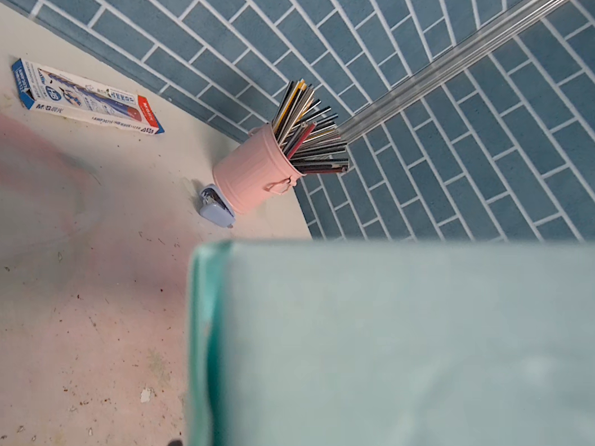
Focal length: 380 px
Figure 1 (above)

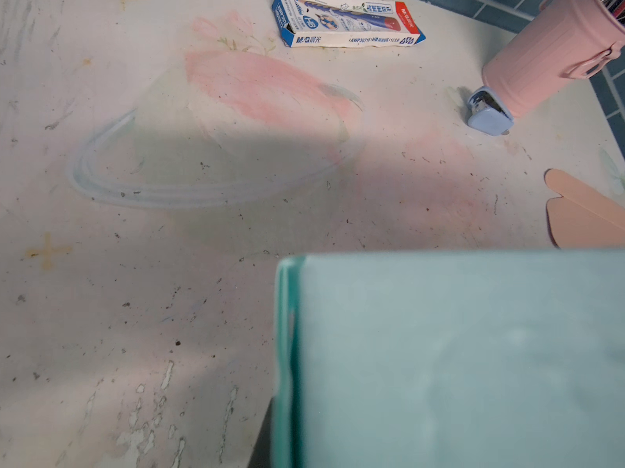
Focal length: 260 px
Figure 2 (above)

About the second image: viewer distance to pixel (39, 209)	6.3in
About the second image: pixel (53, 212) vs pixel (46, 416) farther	Pixel (53, 212)
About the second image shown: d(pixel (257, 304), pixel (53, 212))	5.9in
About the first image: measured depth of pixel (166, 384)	13.1in
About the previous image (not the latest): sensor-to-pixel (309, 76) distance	29.1in
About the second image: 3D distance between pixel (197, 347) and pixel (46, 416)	3.4in
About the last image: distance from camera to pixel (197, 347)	6.8in
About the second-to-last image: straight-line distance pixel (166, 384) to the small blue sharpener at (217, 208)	9.5in
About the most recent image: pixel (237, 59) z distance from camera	10.3in
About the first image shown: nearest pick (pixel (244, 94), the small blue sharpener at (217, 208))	The small blue sharpener at (217, 208)
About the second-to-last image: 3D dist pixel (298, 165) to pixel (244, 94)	7.8in
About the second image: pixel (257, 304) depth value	7.7in
